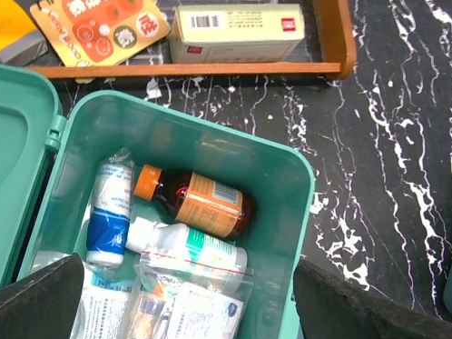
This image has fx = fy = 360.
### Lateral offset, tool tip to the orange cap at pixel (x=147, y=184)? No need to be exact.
3 centimeters left

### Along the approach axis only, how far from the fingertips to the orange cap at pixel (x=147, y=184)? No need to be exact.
roughly 13 centimeters

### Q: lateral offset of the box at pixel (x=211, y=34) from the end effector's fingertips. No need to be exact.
2 centimeters right

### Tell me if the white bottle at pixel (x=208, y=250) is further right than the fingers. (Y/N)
Y

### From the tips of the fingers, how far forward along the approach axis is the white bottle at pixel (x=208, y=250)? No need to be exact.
roughly 8 centimeters

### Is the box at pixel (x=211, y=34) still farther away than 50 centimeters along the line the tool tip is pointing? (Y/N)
N

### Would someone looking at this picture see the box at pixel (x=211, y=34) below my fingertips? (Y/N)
N

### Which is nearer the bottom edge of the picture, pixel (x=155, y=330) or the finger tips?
pixel (x=155, y=330)

